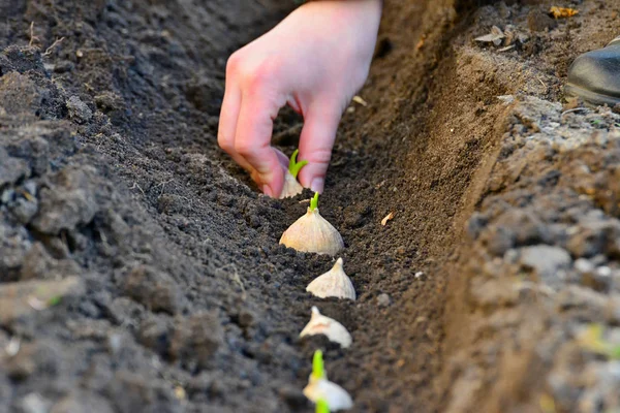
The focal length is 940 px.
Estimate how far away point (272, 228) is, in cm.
60.9
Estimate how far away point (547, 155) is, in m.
0.529
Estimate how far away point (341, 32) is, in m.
0.694
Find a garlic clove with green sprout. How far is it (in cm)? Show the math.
Position in the image: (313, 233)
Endpoints: (289, 226), (343, 243)
Apparent size = sqrt((343 - 289)**2 + (243 - 226)**2) = 57 px
Real size ~ 3.5 cm
Depth = focal length * real size / apparent size = 940 * 3.5 / 57 = 57.7 cm
